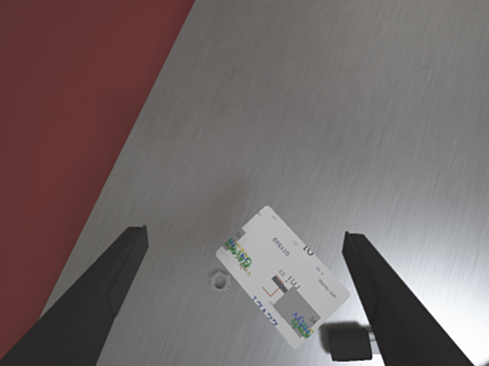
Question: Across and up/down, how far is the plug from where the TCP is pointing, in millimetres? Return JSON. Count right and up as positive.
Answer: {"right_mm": 66, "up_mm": -112}

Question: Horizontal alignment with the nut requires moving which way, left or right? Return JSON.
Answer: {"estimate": "left"}

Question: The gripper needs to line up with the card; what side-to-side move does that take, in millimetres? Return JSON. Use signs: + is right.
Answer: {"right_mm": 25}

